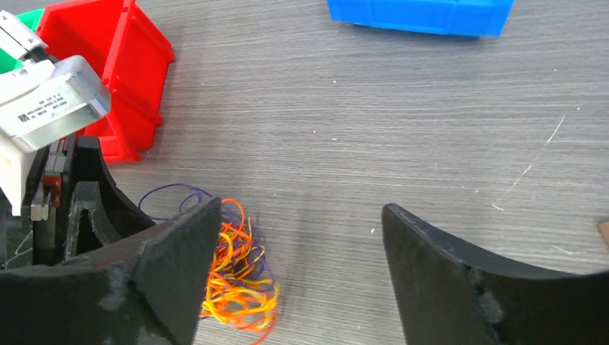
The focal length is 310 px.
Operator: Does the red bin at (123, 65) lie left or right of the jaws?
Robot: left
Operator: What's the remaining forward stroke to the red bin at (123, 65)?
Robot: 188 mm
